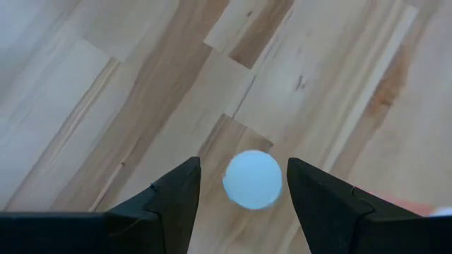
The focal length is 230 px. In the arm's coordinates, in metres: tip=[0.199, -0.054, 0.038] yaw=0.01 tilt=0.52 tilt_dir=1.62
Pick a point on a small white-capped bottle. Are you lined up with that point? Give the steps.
Small white-capped bottle: at (252, 180)
Spot straight below the gripper: (248, 168)
Offset right in the image: about 0.001 m
Offset up in the image: about -0.005 m
Image right, in the arm's axes = (cos(yaw), sin(yaw)) = (cos(0.01), sin(0.01)) = (1.000, 0.010)
Image up, in the arm's axes = (-sin(yaw), cos(yaw)) = (-0.010, 1.000)
Move = offset right * image right + offset up * image up = 0.001 * (1.000, 0.010) + (-0.005) * (-0.010, 1.000) = (0.001, -0.005) m
New position = tip + move = (0.199, -0.054) + (0.001, -0.005) = (0.200, -0.059) m
Length of the move = sqrt(0.001^2 + (-0.005)^2) = 0.005 m
Lined up (within 0.02 m)? 0.005 < 0.02, so yes
